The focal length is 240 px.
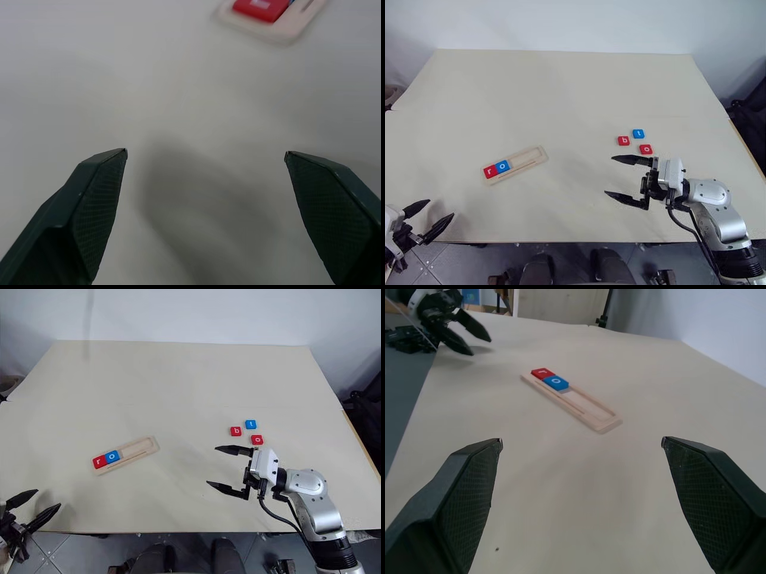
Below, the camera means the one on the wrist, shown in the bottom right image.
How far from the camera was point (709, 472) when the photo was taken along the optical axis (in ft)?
0.231

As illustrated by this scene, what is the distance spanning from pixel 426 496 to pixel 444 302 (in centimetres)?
41.4

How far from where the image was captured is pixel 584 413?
34.1 centimetres

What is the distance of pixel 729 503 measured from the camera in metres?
0.063

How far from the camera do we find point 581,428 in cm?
31.3

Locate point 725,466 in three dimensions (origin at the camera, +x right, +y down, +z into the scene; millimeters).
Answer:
(45, 10, 69)

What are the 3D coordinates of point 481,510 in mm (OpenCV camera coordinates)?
(-30, 27, 78)

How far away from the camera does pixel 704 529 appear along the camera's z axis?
73 mm

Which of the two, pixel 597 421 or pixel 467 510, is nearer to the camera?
pixel 467 510

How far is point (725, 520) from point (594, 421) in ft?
0.888

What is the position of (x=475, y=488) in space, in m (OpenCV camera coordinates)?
(-0.030, 0.018, 0.074)

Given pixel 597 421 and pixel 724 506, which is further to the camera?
pixel 597 421

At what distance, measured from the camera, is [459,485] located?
63 millimetres

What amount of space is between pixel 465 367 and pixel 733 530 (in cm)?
43.7

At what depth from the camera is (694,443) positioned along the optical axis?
8.7cm

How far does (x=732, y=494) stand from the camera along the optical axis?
6.2cm

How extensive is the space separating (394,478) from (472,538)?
0.183 m

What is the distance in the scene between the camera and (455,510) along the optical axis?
0.202ft

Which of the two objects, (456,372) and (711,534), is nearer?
(711,534)

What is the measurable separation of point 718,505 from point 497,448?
83 millimetres

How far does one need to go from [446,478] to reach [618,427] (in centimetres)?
28.5
